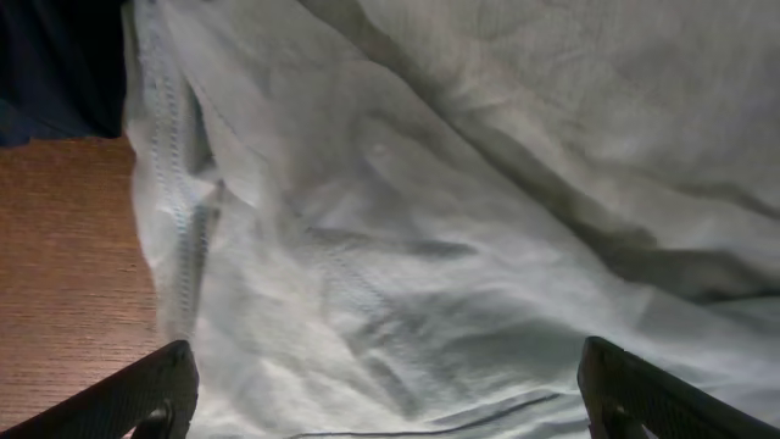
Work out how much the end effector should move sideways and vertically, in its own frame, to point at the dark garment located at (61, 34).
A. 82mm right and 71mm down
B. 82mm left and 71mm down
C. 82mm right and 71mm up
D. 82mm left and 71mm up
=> D.
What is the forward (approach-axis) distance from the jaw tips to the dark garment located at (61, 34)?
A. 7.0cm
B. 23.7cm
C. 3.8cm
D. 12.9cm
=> C.
